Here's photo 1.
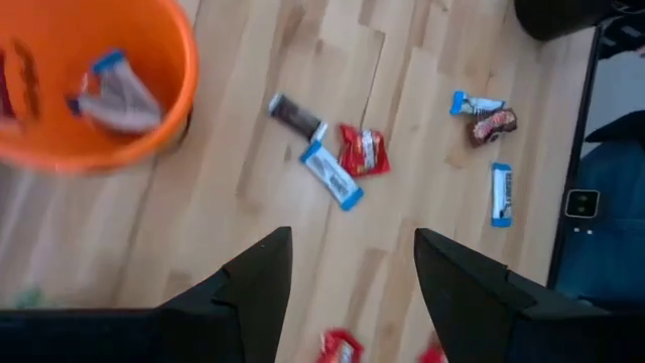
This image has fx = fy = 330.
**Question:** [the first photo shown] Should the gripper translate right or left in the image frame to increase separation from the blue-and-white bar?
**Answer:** right

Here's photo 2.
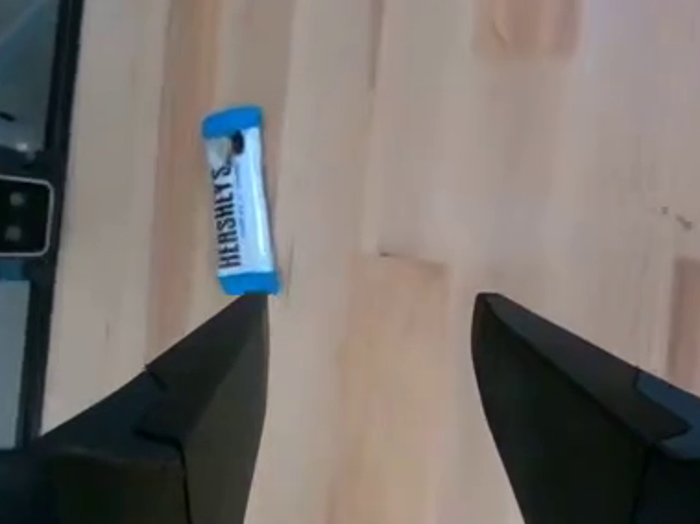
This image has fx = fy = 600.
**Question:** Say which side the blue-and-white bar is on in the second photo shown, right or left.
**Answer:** left

